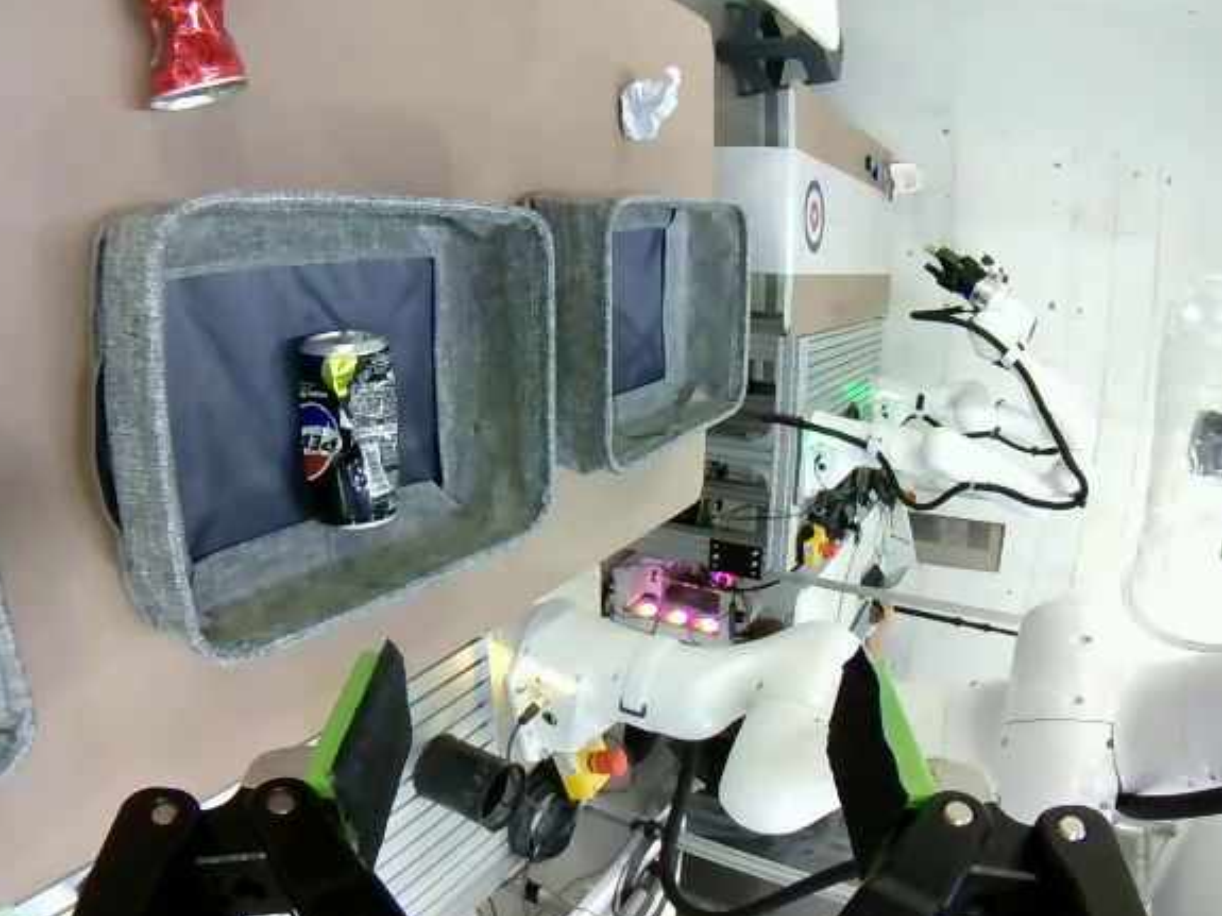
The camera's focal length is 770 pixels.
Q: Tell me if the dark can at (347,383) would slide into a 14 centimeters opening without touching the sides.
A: yes
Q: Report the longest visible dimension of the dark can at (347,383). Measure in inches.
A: 4.5 inches or so.
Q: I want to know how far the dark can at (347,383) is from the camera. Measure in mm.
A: Estimated at 423 millimeters.
